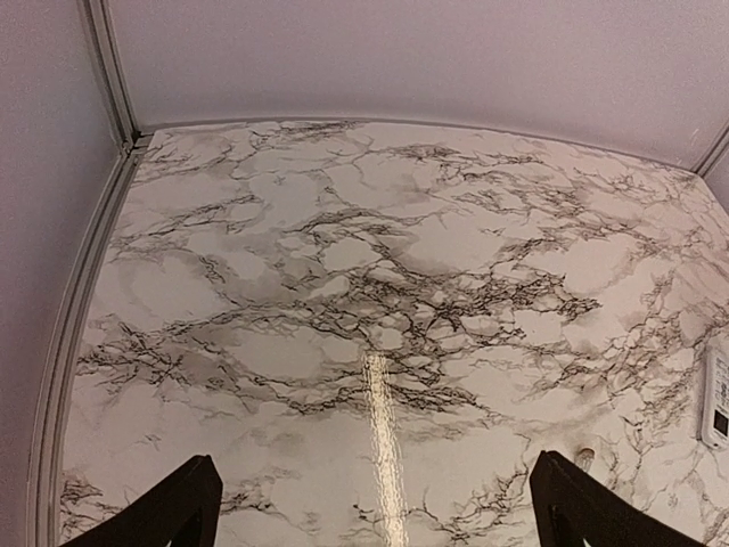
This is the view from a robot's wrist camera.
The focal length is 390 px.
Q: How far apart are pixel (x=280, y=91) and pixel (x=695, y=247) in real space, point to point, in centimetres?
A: Straight line: 71.3 cm.
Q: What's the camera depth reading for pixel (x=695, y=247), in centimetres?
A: It's about 49.1 cm away.
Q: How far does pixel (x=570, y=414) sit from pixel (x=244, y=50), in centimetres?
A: 57.7 cm or so.
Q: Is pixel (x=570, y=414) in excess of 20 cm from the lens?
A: yes
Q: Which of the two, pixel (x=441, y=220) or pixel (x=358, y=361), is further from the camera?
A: I think pixel (x=441, y=220).
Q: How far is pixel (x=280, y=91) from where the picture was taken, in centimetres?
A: Depth: 50.1 cm.
